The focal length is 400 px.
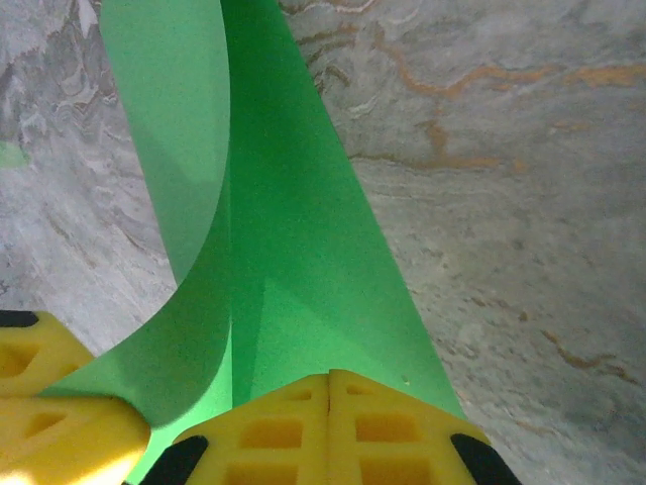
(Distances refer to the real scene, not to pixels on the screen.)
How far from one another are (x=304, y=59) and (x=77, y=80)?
178 millimetres

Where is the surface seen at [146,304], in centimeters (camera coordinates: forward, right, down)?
(23.0, -10.4, 3.6)

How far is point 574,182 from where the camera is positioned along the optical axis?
0.069 m

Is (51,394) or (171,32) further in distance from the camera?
(171,32)

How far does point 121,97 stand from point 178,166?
5.9cm

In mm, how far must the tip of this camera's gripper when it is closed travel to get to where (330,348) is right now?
14

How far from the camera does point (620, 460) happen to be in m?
0.075

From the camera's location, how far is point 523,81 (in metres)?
0.070

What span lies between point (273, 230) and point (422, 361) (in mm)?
51

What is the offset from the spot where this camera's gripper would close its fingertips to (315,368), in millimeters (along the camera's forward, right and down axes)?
(13, -3, -2)

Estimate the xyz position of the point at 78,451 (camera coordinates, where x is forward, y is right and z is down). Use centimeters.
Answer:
(7.4, -4.7, 4.0)

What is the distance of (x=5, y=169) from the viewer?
42.1cm

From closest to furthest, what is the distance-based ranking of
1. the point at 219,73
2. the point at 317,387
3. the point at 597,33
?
the point at 597,33 < the point at 317,387 < the point at 219,73

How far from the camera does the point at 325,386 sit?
83 mm

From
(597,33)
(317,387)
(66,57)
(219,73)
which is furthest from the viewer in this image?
(66,57)

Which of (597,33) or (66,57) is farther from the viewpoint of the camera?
(66,57)

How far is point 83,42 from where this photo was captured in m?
0.198

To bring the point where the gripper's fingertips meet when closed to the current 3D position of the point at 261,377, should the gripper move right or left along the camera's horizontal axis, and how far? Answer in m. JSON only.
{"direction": "left", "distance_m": 0.019}

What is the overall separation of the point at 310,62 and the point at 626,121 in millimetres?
71

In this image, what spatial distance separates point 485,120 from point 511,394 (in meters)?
0.060

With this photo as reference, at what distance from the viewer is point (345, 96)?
0.097 m

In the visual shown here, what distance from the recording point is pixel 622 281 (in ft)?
0.223

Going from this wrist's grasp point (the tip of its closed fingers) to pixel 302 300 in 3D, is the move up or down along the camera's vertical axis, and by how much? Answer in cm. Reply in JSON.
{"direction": "up", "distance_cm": 2.0}

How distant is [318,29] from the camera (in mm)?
98

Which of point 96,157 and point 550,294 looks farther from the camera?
point 96,157

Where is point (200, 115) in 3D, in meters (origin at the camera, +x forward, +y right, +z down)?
(0.129, -0.041, -0.042)

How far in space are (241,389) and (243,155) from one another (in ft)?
0.219
